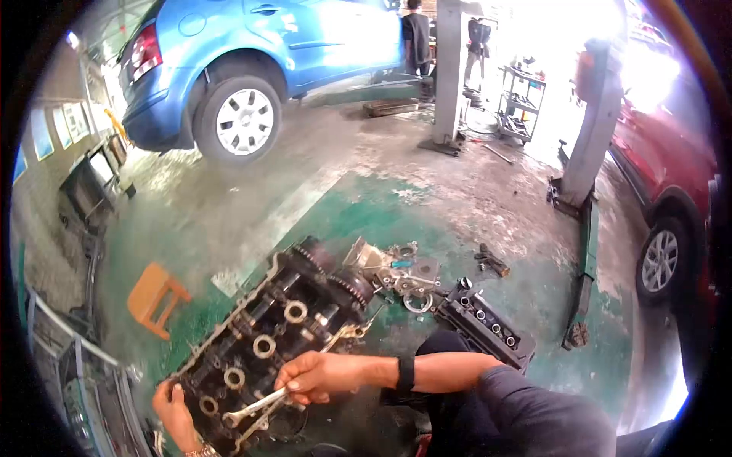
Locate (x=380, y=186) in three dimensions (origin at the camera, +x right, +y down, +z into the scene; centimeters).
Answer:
(8.9, -30.1, 146.3)

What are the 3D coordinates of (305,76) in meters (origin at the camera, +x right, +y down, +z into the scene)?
(-0.390, -1.010, 1.219)

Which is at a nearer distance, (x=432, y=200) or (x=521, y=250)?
(x=521, y=250)

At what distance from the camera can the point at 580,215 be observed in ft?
3.826

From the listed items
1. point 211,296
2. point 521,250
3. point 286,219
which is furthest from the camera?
point 286,219

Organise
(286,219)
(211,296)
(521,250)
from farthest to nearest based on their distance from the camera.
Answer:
1. (286,219)
2. (521,250)
3. (211,296)

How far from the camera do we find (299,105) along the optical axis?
1477 millimetres

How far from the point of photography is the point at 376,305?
92.8cm

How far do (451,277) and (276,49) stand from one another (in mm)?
1589

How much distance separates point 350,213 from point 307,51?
112.9 cm

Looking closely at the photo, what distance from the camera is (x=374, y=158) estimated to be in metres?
1.702

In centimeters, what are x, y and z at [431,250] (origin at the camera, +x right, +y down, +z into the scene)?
(31.6, 8.3, 111.5)

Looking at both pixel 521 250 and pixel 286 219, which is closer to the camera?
pixel 521 250

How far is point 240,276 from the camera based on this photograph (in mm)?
1032

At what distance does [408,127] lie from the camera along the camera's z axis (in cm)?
195.7

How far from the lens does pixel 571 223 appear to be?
116.6 centimetres

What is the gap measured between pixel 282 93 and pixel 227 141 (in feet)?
1.917

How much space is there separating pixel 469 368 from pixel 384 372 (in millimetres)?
139

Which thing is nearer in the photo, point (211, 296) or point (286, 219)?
point (211, 296)

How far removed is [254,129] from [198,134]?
33.1 cm

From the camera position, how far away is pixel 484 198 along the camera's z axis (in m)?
1.338

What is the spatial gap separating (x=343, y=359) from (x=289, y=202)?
123.4 cm

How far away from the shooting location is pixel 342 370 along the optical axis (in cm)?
27.6
